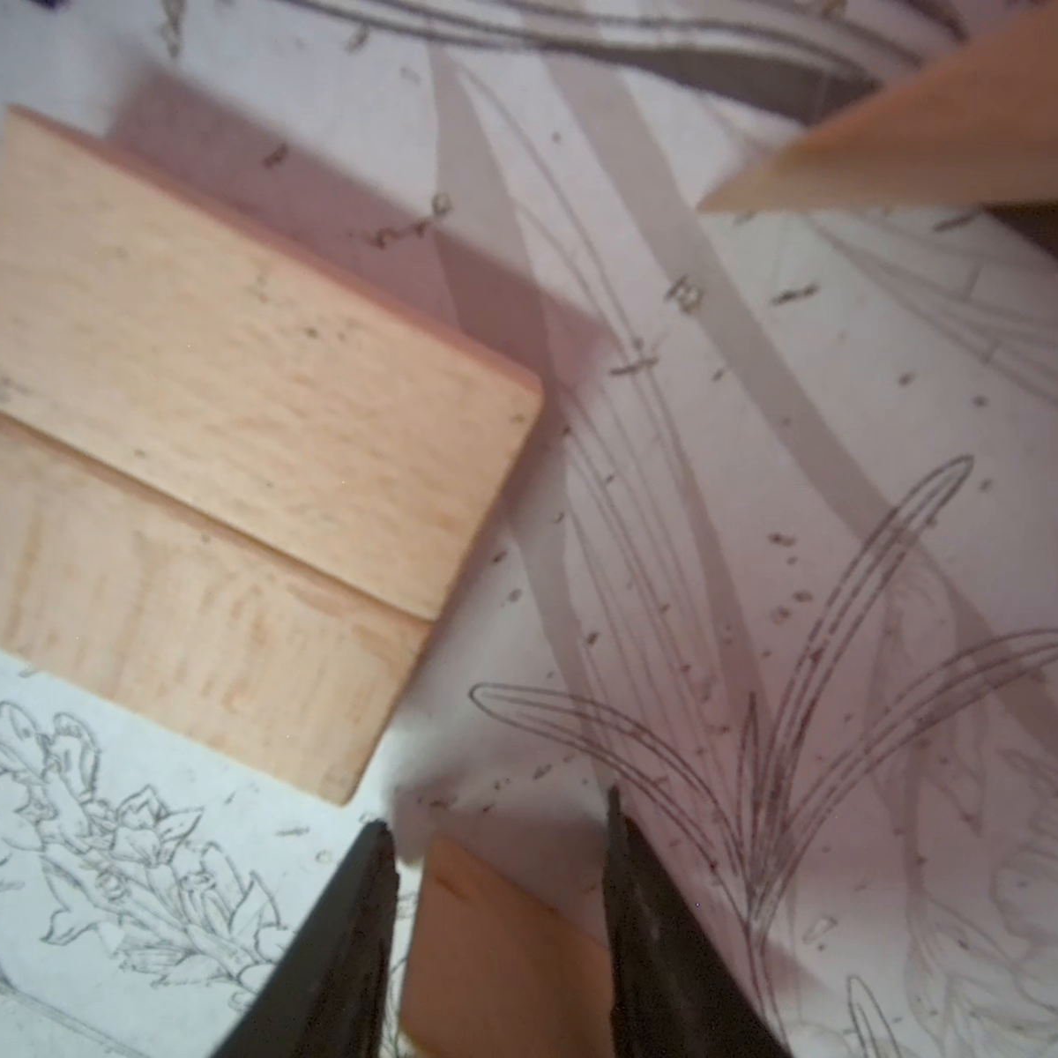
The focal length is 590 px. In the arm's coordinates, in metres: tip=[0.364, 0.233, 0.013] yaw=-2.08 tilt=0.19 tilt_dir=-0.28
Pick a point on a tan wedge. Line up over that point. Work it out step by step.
Tan wedge: at (500, 953)
Going straight down, the gripper lands at: (504, 839)
Error right in the picture ≈ 0.000 m
Error up in the picture ≈ -0.008 m
Picture right, in the arm's axes = (cos(yaw), sin(yaw)) = (cos(-2.08), sin(-2.08)) = (-0.487, -0.873)
Picture up, in the arm's axes = (-sin(yaw), cos(yaw)) = (0.873, -0.487)
Move = error right · picture right + error up · picture up = 0.000 · (-0.487, -0.873) + (-0.008) · (0.873, -0.487) = (-0.007, 0.004) m
Goal = tip + move = (0.364, 0.233) + (-0.007, 0.004) = (0.357, 0.237) m
Length of the move = √((-0.007)² + 0.004²) = 0.008 m
Lined up already (within 0.02 m)? 0.008 < 0.02, so yes
